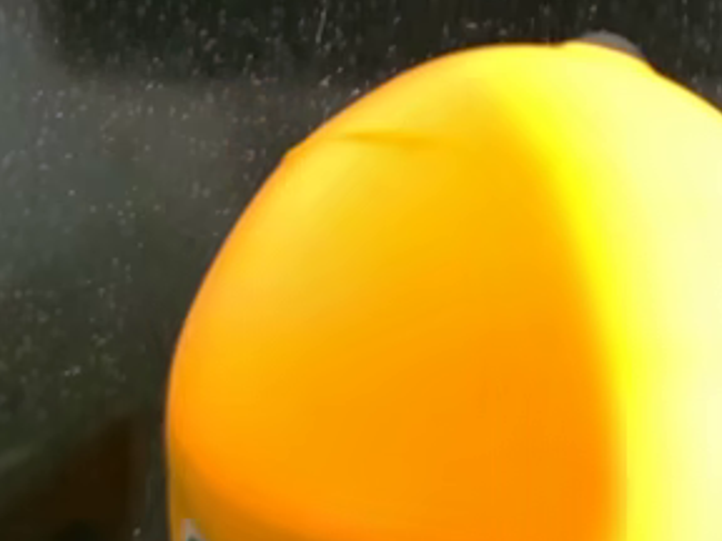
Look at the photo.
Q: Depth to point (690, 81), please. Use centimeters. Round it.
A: Somewhere near 21 cm.
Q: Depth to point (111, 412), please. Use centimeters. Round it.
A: Somewhere near 21 cm.
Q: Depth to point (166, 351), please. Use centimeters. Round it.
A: Somewhere near 21 cm.
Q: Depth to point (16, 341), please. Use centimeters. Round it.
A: Somewhere near 22 cm.
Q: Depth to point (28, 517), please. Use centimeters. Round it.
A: Somewhere near 10 cm.
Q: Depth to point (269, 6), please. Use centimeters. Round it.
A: Somewhere near 25 cm.
